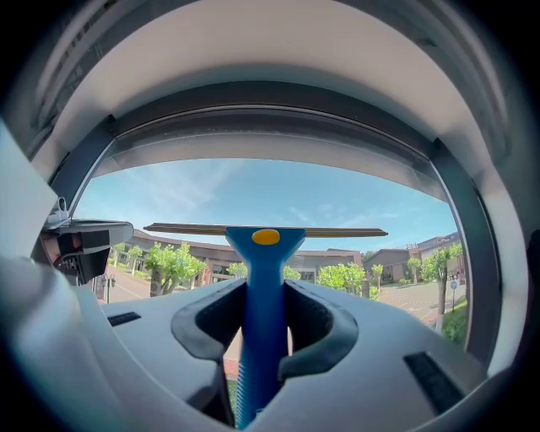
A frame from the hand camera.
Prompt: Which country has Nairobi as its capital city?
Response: Nairobi is the capital of Kenya.

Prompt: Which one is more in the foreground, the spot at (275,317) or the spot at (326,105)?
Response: spot at (275,317)

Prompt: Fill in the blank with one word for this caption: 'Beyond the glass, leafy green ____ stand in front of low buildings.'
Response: Trees

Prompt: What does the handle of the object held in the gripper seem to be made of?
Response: Blue plastic

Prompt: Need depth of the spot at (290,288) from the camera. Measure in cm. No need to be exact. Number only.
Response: 9

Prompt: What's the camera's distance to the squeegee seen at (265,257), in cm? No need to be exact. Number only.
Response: 10

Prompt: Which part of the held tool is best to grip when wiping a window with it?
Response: Its handle

